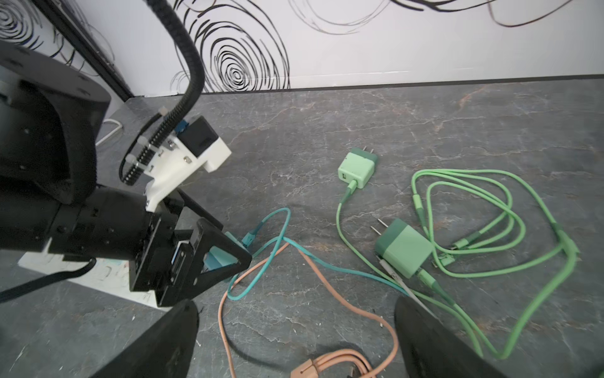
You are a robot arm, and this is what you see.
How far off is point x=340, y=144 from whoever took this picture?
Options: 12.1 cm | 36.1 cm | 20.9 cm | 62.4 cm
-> 36.1 cm
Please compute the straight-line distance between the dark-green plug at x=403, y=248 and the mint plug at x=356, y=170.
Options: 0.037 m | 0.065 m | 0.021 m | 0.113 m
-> 0.113 m
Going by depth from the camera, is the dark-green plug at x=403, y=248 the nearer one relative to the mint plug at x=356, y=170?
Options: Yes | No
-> Yes
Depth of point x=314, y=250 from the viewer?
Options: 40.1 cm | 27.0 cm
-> 27.0 cm
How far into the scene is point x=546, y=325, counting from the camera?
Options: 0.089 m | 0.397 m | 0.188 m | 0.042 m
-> 0.188 m
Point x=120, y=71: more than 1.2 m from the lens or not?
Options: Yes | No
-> No
